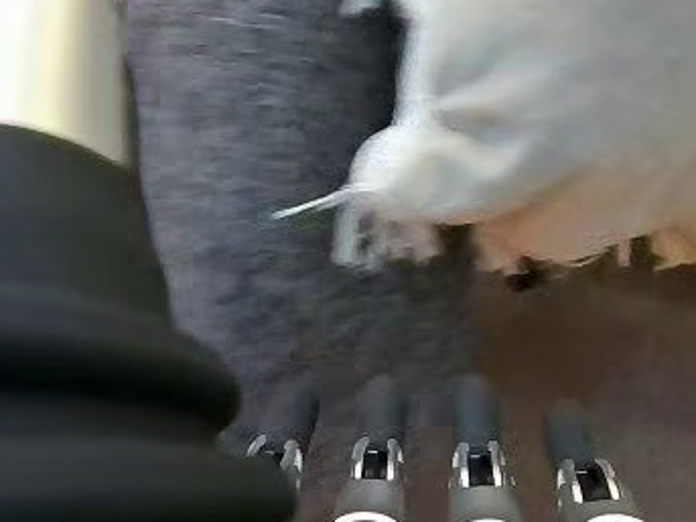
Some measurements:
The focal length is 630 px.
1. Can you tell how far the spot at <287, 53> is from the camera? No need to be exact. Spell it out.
Two hundred seventy-six millimetres
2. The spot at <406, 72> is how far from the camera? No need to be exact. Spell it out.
Two hundred fifty-one millimetres
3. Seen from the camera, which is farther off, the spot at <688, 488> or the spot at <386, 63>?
The spot at <688, 488>
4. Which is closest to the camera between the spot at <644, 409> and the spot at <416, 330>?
The spot at <416, 330>
